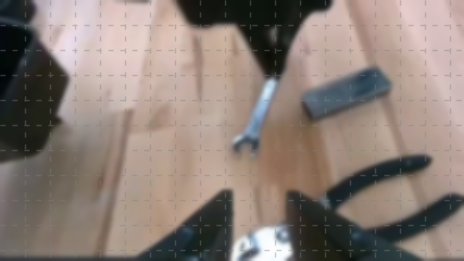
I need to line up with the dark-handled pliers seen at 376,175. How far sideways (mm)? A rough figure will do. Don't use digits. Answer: Right eighty-four millimetres.
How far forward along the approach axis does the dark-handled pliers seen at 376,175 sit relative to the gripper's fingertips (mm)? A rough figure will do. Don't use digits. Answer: Seventy-six millimetres.
